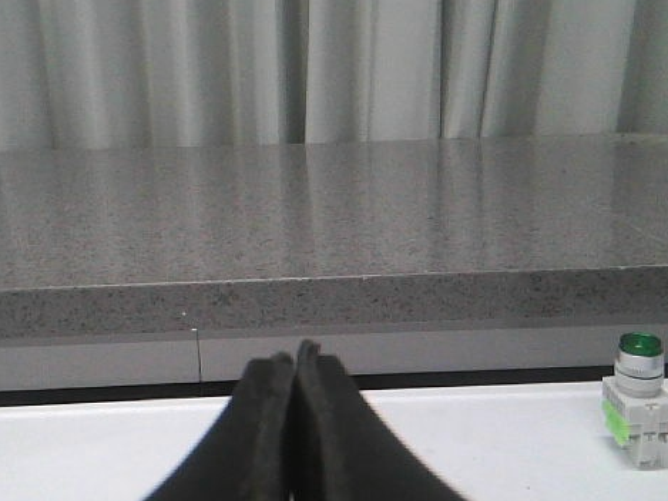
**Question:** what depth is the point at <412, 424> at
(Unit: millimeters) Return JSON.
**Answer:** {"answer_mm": 506}

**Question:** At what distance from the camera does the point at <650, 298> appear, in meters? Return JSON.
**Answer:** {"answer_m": 0.540}

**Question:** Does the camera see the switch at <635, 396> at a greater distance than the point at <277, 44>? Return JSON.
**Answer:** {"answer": false}

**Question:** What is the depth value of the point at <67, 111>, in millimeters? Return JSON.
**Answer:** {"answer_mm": 1105}

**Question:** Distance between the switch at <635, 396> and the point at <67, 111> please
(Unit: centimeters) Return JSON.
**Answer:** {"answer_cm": 95.4}

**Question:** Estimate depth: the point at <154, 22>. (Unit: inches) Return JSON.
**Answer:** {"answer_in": 42.1}

